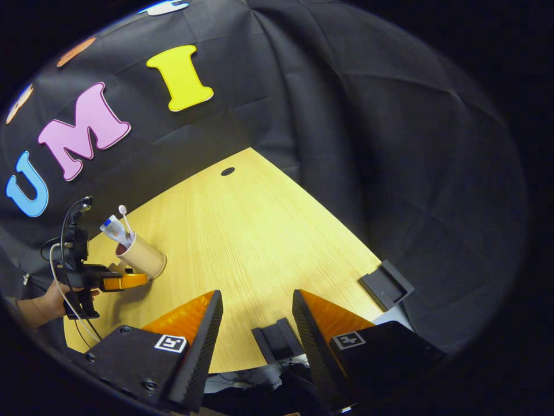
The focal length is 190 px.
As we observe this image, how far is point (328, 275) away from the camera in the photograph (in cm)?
26.5

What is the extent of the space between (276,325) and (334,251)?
16.6 cm

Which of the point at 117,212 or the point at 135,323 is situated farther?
the point at 117,212

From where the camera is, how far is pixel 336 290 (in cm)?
24.1

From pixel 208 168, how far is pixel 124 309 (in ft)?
2.191

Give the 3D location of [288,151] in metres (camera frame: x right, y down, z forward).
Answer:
(0.054, -0.282, 0.777)

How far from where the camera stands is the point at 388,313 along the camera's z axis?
182 millimetres

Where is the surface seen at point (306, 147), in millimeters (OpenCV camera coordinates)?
(123, -275, 707)

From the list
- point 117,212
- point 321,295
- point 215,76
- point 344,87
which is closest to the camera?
point 321,295

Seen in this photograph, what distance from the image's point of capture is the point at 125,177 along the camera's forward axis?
54.7 centimetres

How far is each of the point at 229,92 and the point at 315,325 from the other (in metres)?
0.742

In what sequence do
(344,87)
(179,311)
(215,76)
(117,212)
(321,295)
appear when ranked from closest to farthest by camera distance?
(179,311)
(321,295)
(344,87)
(215,76)
(117,212)

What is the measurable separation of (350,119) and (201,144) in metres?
0.549

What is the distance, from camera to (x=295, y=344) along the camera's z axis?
0.596 ft

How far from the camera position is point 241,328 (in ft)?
0.740

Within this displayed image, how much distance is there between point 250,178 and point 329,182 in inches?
14.02

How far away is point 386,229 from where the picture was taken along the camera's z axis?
606 millimetres

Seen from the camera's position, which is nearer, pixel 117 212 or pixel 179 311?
pixel 179 311

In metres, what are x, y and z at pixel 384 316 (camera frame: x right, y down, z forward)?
(0.154, 0.163, 0.181)

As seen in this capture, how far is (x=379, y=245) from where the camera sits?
0.678 meters

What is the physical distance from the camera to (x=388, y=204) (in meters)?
0.546

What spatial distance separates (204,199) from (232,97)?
0.443 m

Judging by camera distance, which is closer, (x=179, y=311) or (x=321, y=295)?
(x=179, y=311)
